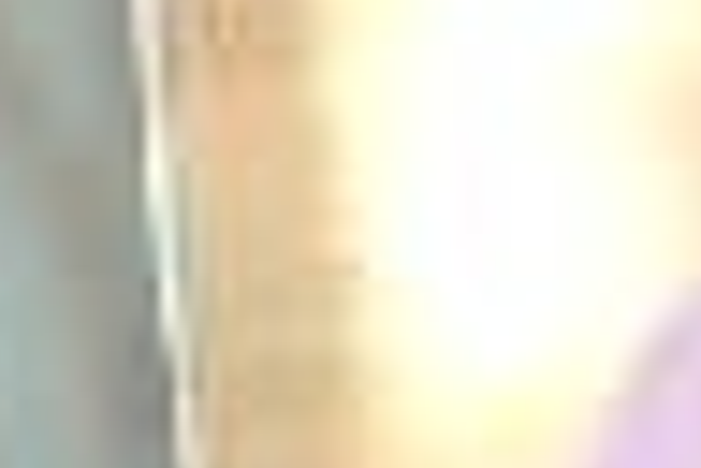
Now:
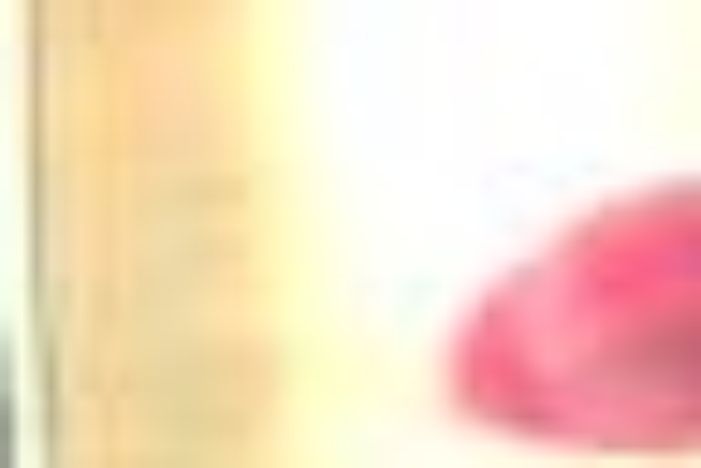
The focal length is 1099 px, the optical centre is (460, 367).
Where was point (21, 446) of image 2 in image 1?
[174, 355]
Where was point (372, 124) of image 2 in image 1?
[404, 117]
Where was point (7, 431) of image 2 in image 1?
[164, 345]
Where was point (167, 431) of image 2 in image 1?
[279, 327]
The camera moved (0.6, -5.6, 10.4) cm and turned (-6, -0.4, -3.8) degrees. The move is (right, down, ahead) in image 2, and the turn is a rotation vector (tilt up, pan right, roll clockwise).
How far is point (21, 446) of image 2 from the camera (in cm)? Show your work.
Match in image 1: (174, 355)
Lens distortion: too large to triangulate
Depth ≈ 20.3 cm
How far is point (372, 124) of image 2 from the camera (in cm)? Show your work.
Match in image 1: (404, 117)
Lens distortion: small
Without the rotation = (404, 117) rotated by (6, 0.4, 3.8) degrees = (431, -10)
Parallax in y = -10 − 124 = -134 px
Pixels from centre = -10 − 367 = -377 px
Depth = (focal length × move down − pixels from centre × move ahead) / parallax = (1099 × (-5.6) − (-377) × 10.4) / (-134) = (-6154.4 − (-3920.8)) / (-134) = -2233.6 / (-134) = 16.7 cm
